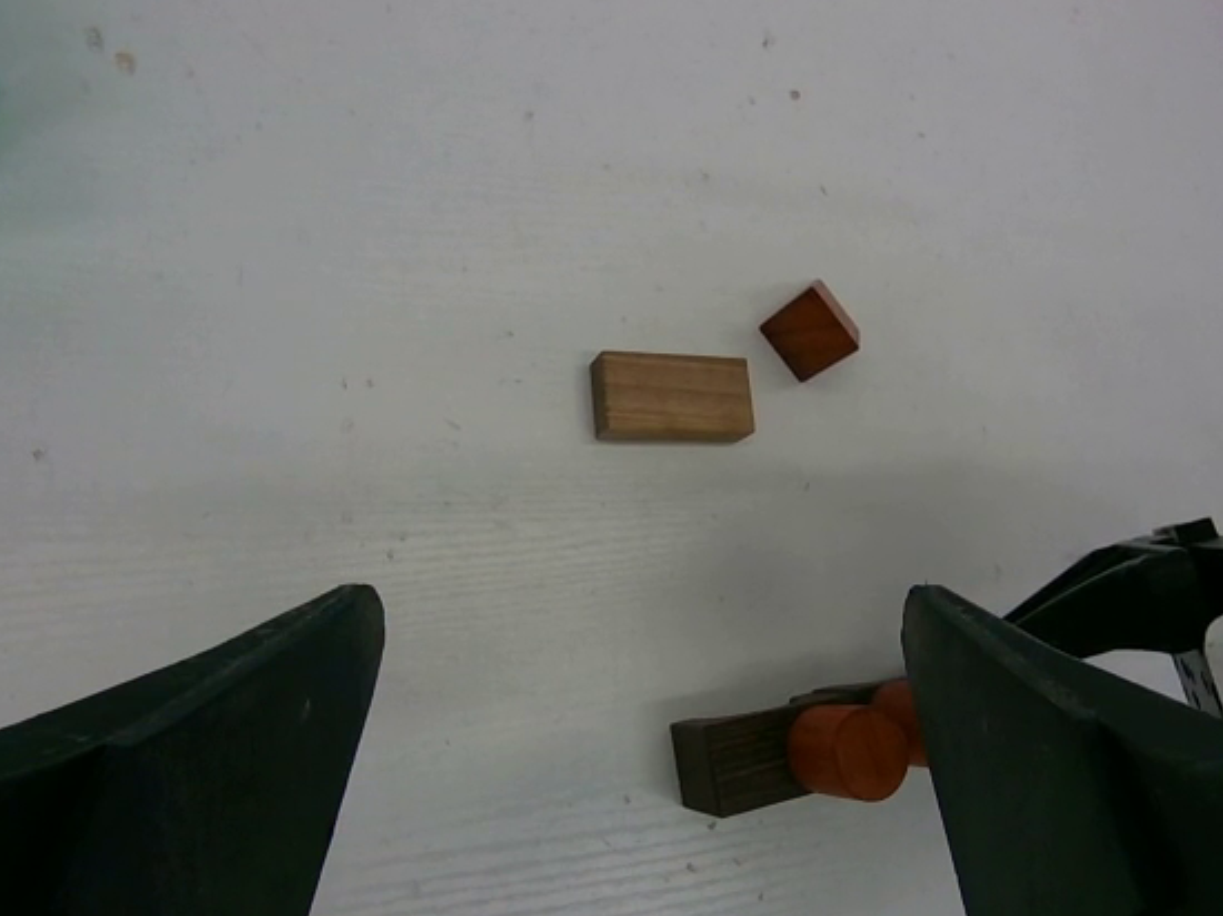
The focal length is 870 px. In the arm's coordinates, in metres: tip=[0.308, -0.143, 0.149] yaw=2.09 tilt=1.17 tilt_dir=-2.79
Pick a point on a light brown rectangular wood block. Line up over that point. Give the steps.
Light brown rectangular wood block: at (650, 396)
Spot straight below the gripper: (476, 703)
Offset right in the image ≈ 0.051 m
Offset up in the image ≈ 0.110 m
Image right, in the arm's axes = (cos(yaw), sin(yaw)) = (cos(2.09), sin(2.09)) = (-0.496, 0.868)
Image up, in the arm's axes = (-sin(yaw), cos(yaw)) = (-0.868, -0.496)
Move = offset right · image right + offset up · image up = 0.051 · (-0.496, 0.868) + 0.110 · (-0.868, -0.496) = (-0.121, -0.010) m
New position = tip + move = (0.308, -0.143) + (-0.121, -0.010) = (0.187, -0.153) m
Distance to move = √((-0.121)² + (-0.010)²) = 0.121 m
Already lined up (within 0.02 m)? 0.121 ≥ 0.02, so no
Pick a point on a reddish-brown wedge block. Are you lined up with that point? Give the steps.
Reddish-brown wedge block: at (812, 334)
Spot straight below the gripper: (476, 703)
Offset right in the image ≈ 0.119 m
Offset up in the image ≈ 0.147 m
Image right, in the arm's axes = (cos(yaw), sin(yaw)) = (cos(2.09), sin(2.09)) = (-0.496, 0.868)
Image up, in the arm's axes = (-sin(yaw), cos(yaw)) = (-0.868, -0.496)
Move = offset right · image right + offset up · image up = 0.119 · (-0.496, 0.868) + 0.147 · (-0.868, -0.496) = (-0.187, 0.030) m
New position = tip + move = (0.308, -0.143) + (-0.187, 0.030) = (0.121, -0.113) m
Distance to move = √((-0.187)² + 0.030²) = 0.189 m
Lined up (within 0.02 m)? 0.189 ≥ 0.02, so no
